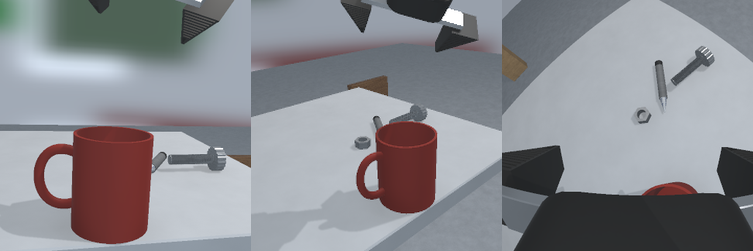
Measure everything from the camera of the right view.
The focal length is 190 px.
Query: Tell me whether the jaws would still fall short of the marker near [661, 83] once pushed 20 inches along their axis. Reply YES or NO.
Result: NO
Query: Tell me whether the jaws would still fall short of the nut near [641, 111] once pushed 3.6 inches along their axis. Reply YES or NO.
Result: YES
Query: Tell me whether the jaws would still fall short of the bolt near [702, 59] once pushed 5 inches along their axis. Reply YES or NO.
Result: YES
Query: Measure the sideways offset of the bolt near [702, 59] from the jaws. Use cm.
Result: 11 centimetres to the right
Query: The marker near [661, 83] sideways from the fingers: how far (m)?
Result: 0.04 metres to the right
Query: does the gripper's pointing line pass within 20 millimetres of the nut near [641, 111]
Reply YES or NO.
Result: NO
